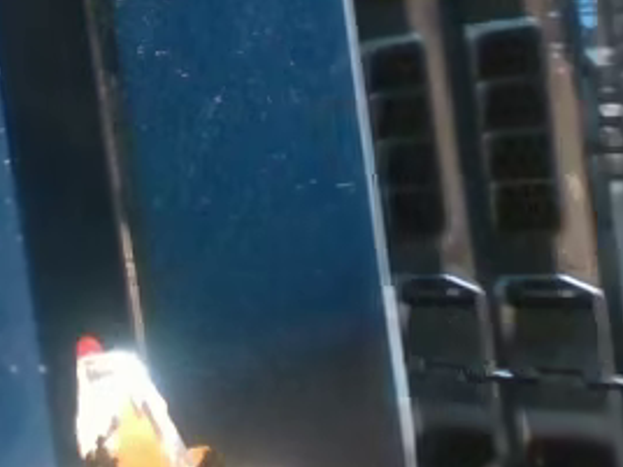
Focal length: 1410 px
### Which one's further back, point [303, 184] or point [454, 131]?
point [303, 184]

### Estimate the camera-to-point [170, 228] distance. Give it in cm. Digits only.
47.5

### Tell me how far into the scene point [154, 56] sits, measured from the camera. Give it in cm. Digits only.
46.9

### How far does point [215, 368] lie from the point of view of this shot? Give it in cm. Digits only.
49.4

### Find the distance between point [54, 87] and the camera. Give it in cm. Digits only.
40.1

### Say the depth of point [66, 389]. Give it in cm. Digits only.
41.7

